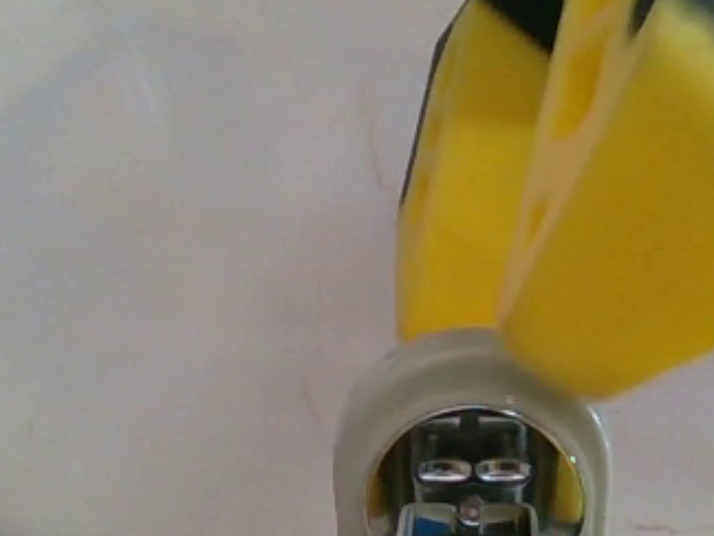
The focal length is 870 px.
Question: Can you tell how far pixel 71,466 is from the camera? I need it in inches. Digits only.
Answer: 13.5

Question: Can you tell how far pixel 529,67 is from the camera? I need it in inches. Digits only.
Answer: 5.8

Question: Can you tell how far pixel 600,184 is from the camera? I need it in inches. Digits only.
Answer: 3.1

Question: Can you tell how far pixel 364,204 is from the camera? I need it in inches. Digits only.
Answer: 17.5

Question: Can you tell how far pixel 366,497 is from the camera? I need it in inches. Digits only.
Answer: 4.2

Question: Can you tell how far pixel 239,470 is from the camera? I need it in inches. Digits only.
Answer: 13.1

